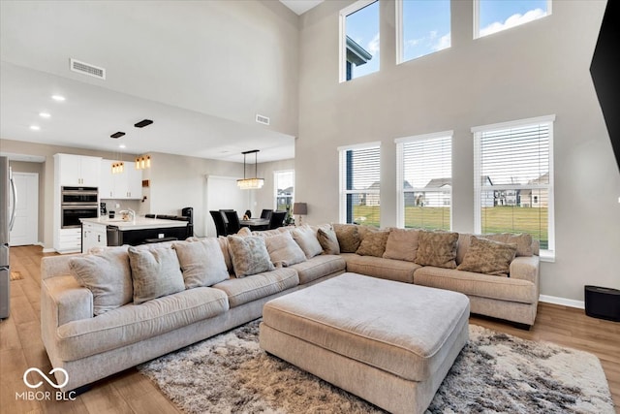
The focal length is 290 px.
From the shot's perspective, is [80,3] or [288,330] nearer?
[288,330]

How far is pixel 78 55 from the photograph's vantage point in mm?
3447

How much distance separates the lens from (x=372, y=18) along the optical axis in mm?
5602

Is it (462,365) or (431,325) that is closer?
(431,325)

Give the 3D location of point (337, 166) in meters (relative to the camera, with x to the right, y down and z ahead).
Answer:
(0.55, -0.82, 5.86)

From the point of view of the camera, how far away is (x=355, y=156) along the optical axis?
574 centimetres

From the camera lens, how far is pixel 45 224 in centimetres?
734

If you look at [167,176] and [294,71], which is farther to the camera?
[167,176]

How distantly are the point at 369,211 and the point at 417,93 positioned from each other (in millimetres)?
2192

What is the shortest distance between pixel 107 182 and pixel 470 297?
342 inches

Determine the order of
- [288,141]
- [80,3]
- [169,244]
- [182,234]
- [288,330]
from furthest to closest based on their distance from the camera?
1. [288,141]
2. [182,234]
3. [80,3]
4. [169,244]
5. [288,330]

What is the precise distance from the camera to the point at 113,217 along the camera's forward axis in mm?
6441

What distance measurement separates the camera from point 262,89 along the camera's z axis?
5.62 meters

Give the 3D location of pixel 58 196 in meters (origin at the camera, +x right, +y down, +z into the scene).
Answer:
(-6.03, -0.26, 7.02)

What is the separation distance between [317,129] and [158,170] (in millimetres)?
4831

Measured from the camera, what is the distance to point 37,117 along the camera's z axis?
16.2 feet

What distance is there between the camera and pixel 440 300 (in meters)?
2.24

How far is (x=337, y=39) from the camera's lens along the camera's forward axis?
591 centimetres

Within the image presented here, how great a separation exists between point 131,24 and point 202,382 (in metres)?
4.33

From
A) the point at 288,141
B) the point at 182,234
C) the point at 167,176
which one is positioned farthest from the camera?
the point at 167,176

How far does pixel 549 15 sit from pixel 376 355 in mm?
4740

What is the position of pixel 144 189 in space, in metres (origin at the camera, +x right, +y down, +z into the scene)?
(-4.72, -0.50, 8.35)

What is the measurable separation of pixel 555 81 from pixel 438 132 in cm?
148
